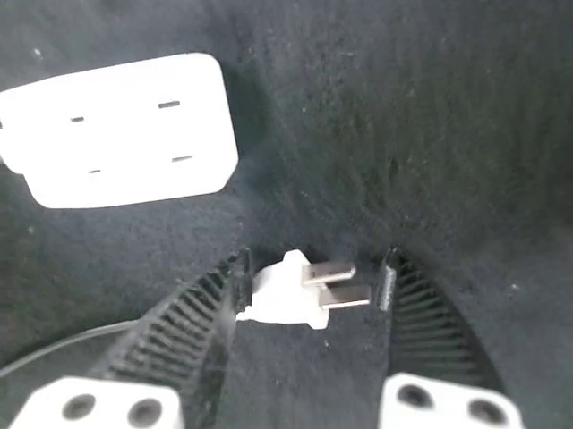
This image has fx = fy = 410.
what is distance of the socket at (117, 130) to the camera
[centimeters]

It's 9.0 centimeters away.

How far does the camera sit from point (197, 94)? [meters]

0.087 meters.

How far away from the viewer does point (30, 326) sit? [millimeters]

Looks like 144 millimeters.

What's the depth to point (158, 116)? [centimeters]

I'd estimate 8.8 centimeters.

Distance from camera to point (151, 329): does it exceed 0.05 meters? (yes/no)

Yes.

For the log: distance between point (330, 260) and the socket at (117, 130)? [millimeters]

Somewhere around 68 millimeters.

